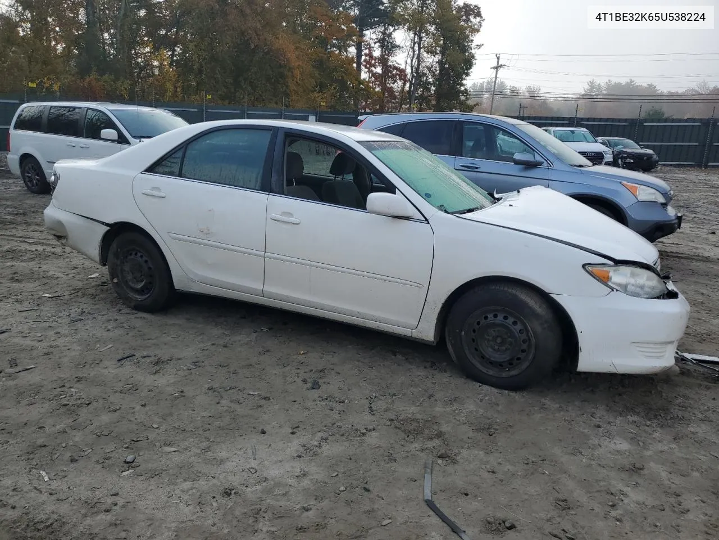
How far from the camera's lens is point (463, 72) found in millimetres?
46438

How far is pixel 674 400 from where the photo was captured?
12.7ft

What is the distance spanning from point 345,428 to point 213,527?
102cm

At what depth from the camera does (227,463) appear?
305cm

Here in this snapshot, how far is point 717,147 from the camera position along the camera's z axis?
2642 cm

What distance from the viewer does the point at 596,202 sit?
7.14m

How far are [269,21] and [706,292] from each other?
1321 inches

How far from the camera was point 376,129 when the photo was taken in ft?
26.7

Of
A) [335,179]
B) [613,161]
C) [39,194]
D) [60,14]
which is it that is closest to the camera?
[335,179]

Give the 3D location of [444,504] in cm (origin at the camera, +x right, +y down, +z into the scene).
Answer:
(39, 108, 278)

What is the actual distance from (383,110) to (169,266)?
42886 mm

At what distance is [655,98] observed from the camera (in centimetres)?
5181

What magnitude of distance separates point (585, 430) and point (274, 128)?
2.99 metres

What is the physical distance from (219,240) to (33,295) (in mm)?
2198

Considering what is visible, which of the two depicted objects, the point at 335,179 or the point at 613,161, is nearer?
the point at 335,179

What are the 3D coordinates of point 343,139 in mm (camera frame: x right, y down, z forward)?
(-116, -944, 4391)

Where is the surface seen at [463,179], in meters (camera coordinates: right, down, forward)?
(0.84, -0.73, 4.89)

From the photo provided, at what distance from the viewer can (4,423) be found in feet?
11.0

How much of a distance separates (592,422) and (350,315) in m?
1.69

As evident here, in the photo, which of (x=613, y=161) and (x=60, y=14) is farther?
(x=60, y=14)

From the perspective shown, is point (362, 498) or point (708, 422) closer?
point (362, 498)

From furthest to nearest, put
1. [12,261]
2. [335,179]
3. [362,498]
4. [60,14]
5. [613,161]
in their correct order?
[60,14]
[613,161]
[12,261]
[335,179]
[362,498]

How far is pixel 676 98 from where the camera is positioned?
52.1 meters
